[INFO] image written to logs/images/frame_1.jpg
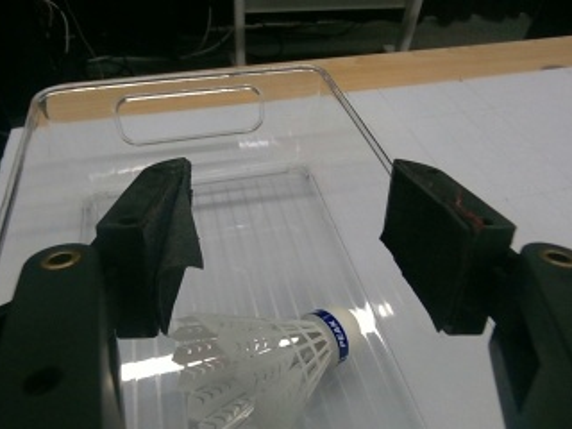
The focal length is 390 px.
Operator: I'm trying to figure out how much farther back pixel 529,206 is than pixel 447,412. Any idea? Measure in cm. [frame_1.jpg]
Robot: 9.3 cm.
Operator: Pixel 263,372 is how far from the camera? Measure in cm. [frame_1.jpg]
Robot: 14.4 cm.
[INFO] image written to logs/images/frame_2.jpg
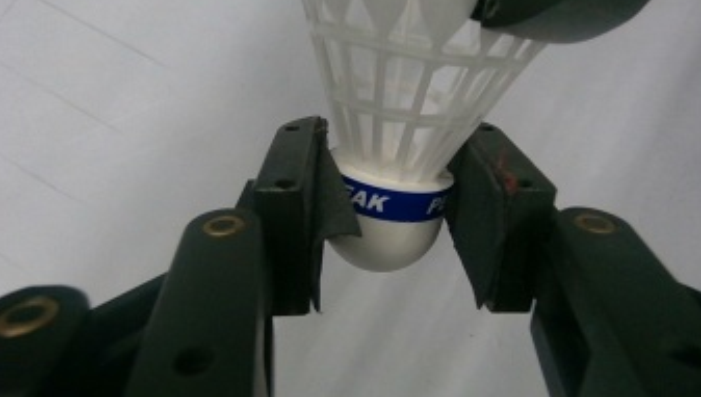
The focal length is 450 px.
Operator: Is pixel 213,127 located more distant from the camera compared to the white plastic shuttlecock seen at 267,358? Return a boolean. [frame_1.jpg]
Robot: True
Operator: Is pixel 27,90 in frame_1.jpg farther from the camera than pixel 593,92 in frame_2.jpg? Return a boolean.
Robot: True
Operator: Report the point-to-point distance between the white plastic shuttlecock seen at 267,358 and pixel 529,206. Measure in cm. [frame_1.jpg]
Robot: 22.4 cm.
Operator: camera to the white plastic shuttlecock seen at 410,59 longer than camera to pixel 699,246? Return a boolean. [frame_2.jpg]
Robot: False
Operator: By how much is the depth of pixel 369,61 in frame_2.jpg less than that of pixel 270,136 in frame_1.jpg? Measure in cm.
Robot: 23.9 cm.
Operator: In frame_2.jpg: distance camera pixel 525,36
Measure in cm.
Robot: 6.0 cm.
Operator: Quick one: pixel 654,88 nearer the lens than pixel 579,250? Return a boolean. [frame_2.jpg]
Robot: False
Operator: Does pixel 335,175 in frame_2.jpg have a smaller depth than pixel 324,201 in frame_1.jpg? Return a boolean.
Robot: True
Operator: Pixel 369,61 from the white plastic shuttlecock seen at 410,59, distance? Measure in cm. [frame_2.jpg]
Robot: 0.6 cm.
